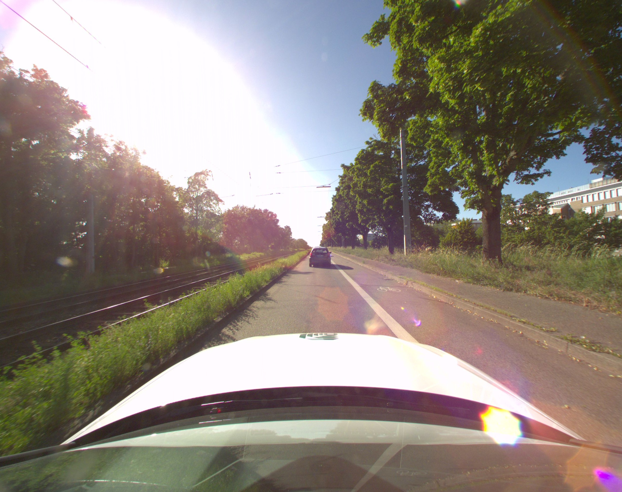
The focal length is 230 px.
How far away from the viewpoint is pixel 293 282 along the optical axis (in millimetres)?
9764

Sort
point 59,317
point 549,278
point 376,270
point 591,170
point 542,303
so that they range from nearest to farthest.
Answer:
1. point 542,303
2. point 59,317
3. point 549,278
4. point 591,170
5. point 376,270

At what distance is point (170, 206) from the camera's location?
25563mm

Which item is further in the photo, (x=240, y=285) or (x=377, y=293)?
(x=377, y=293)

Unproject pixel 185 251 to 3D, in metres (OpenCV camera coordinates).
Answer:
(-23.84, 1.22, 42.72)

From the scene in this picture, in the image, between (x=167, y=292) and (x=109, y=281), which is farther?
(x=109, y=281)

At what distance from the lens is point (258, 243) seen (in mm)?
64715

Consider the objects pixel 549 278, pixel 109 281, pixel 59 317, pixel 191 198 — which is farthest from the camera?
pixel 191 198

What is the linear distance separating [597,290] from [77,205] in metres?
30.2

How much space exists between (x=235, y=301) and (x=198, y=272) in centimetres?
1330

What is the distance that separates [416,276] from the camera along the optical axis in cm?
1012

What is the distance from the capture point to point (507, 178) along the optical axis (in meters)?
8.32

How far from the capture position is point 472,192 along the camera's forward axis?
1002cm

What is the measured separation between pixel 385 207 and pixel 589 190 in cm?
10180

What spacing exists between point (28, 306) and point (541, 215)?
5468 cm

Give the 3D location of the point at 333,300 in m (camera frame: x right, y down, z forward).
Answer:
(0.50, 1.51, 6.37)

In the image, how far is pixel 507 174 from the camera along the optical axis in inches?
326

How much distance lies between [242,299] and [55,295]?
26.0 feet

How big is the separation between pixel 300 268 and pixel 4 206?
16796 millimetres

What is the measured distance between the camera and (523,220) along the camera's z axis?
151 ft

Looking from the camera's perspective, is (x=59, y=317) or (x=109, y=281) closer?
(x=59, y=317)

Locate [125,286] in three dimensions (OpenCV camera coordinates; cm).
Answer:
(-866, 188, 1062)

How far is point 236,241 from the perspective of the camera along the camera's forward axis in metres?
75.7
